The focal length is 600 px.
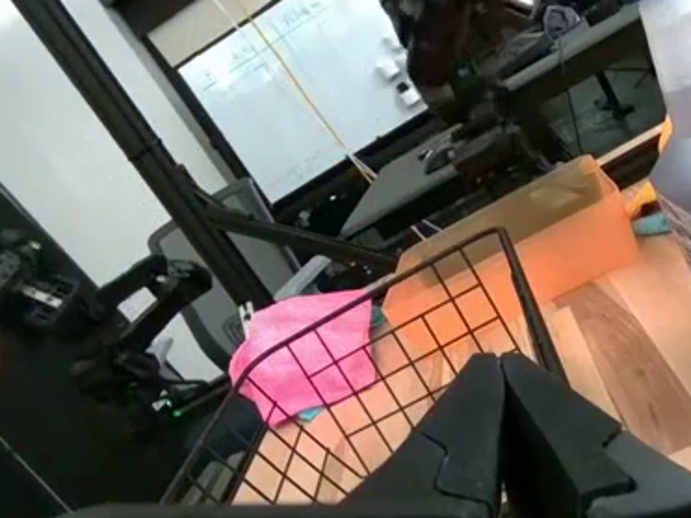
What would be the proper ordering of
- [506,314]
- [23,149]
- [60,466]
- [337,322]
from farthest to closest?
[23,149] > [60,466] > [337,322] > [506,314]

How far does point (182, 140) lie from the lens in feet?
12.144

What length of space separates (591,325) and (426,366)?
17.5 cm

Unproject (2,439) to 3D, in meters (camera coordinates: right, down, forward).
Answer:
(-1.260, 0.678, 2.468)

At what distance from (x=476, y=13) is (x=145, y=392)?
70.1 centimetres

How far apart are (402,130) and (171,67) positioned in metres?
1.386

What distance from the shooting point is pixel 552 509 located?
0.068 meters

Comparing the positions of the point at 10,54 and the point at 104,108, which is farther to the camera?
the point at 10,54

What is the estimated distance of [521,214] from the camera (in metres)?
0.621

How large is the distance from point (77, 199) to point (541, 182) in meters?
2.833

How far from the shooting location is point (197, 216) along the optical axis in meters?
0.792

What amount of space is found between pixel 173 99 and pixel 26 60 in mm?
805

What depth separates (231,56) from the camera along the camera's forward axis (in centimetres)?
366.5

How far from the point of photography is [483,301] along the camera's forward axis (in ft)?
1.872

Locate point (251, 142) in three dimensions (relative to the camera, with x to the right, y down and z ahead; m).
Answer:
(-0.532, -0.691, 3.749)

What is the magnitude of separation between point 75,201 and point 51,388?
967 mm

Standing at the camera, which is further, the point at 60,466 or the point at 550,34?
the point at 60,466

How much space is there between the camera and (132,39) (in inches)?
147.47

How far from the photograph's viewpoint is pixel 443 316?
0.605 meters

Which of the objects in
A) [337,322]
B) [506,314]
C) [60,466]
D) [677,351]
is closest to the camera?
[677,351]

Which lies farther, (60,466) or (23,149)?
(23,149)

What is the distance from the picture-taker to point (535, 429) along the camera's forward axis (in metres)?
0.074

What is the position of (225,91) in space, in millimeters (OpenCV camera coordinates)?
(-673, -972, 3712)
